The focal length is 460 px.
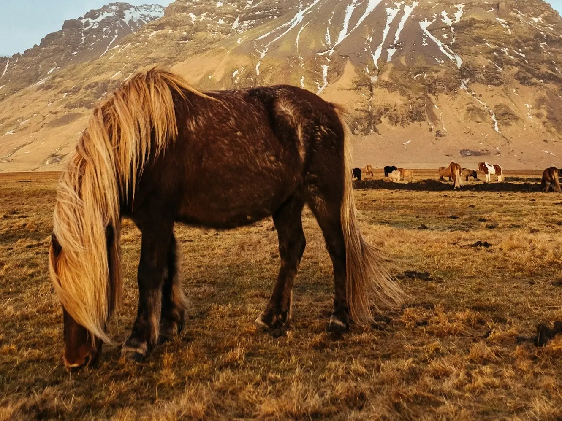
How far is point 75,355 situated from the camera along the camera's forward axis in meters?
4.88

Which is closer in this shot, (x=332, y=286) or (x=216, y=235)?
(x=332, y=286)

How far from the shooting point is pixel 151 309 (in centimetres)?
530

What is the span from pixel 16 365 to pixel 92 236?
173 cm

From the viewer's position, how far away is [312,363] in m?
4.94

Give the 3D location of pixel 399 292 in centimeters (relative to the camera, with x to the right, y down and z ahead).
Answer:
(178, 123, 682)

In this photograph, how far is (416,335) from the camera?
18.7ft

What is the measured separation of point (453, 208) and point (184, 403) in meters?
20.3

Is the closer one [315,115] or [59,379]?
[59,379]

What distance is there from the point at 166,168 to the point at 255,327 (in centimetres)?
239

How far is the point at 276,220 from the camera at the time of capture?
21.3ft

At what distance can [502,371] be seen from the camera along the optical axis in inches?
175

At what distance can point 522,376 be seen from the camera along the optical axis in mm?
4328

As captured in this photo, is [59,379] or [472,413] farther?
[59,379]

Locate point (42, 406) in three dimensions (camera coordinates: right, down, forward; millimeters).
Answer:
(-1999, 1655, 4129)

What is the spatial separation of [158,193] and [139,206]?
0.27 meters

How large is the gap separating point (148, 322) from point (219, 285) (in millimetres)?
3352

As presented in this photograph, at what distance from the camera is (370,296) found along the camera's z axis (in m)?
6.63

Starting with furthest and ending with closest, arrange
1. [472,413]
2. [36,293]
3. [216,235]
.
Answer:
[216,235]
[36,293]
[472,413]

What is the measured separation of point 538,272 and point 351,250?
4.66m

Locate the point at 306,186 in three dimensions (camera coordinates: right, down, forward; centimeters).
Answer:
(35, -32, 614)

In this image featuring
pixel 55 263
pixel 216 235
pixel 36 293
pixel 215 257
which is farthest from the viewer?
pixel 216 235

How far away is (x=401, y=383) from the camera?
4.30 m
